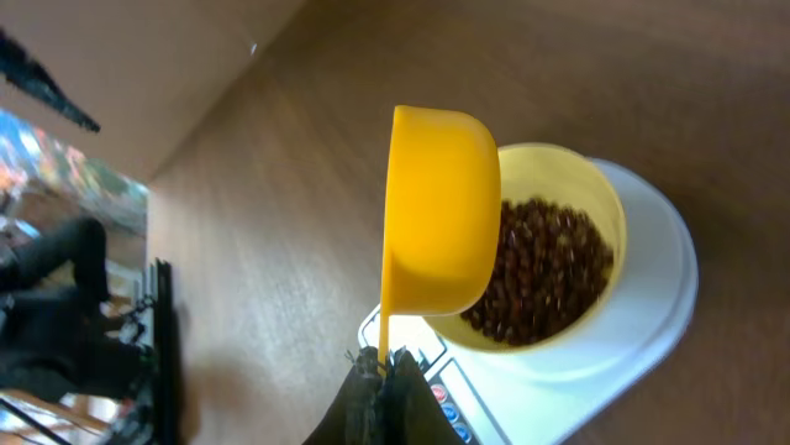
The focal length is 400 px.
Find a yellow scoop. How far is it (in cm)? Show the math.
Position in the image: (442, 174)
Edge pixels: (385, 233), (497, 240)
Span in the image = √((497 - 385)² + (240 - 233)²) = 112 px
Actual span ≈ 2.9 cm
Distance = focal length · actual span / span in the image = 400 · 2.9 / 112 = 10.4 cm
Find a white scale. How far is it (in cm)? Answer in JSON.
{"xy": [516, 399], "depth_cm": 23.0}
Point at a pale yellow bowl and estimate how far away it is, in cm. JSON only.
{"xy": [547, 172], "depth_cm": 23.2}
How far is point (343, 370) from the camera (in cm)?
34.2
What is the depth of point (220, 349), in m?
0.46
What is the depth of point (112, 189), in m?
2.35
